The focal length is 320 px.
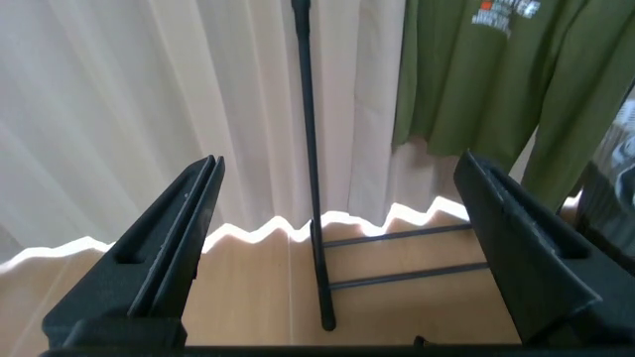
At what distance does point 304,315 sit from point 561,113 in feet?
2.610

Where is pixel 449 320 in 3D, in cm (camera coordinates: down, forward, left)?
(41.0, 90.2, -39.5)

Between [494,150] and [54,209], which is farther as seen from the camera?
[54,209]

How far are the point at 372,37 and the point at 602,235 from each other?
82.0 centimetres

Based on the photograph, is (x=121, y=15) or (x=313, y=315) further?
(x=313, y=315)

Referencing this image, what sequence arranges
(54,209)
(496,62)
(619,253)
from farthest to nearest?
(54,209), (619,253), (496,62)

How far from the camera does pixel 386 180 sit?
99.1 centimetres

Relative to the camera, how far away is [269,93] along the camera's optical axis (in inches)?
34.09

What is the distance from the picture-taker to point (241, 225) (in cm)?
116.6

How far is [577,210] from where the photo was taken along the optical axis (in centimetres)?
94.8

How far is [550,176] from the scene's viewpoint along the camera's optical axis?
24.47 inches

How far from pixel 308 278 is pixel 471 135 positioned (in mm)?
639

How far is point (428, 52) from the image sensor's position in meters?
0.746

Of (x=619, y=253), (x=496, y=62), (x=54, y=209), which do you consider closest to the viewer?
(x=496, y=62)

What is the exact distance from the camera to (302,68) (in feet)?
2.072

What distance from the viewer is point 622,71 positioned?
1.584 ft

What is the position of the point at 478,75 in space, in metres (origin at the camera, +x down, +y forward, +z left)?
(-0.204, 0.668, -0.350)

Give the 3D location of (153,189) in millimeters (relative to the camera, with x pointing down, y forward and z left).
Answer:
(47, 1030, 491)

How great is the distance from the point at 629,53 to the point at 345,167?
0.706 metres

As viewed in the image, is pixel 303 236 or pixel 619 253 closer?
pixel 619 253

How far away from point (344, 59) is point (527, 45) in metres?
0.404

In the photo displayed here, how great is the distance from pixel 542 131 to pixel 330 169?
602mm

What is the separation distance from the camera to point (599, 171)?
84.8 cm
